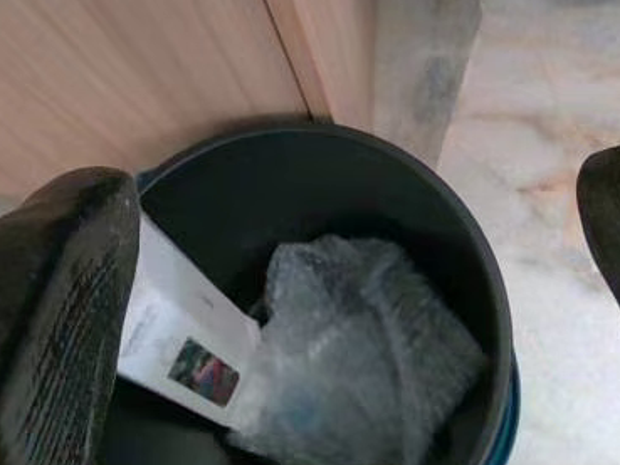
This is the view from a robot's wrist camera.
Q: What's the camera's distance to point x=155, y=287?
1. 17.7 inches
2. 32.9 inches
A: 1
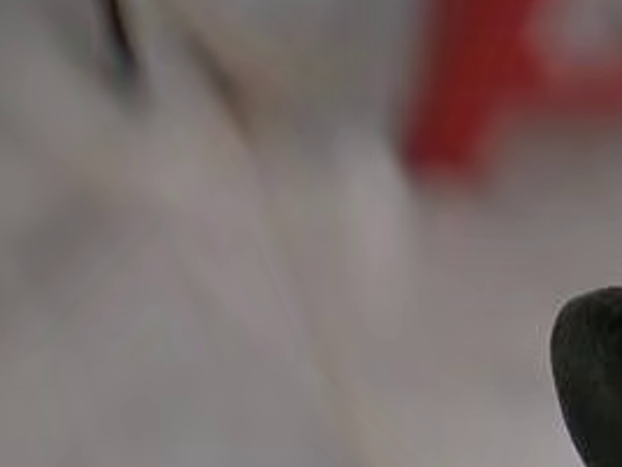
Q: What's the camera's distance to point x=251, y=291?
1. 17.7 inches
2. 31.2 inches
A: 2
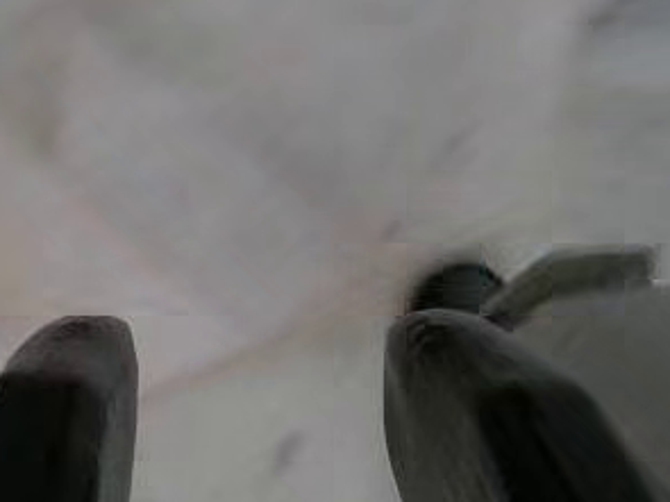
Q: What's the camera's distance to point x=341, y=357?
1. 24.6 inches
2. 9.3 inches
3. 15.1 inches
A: 1
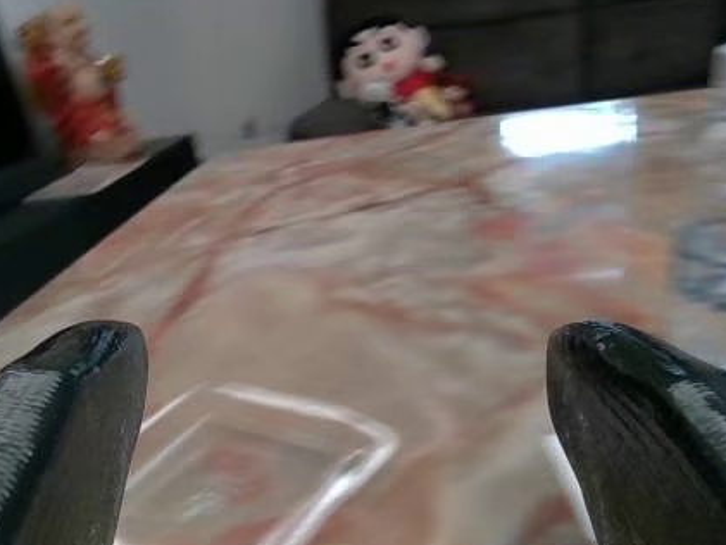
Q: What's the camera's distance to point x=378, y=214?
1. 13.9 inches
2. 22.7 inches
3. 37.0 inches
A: 2
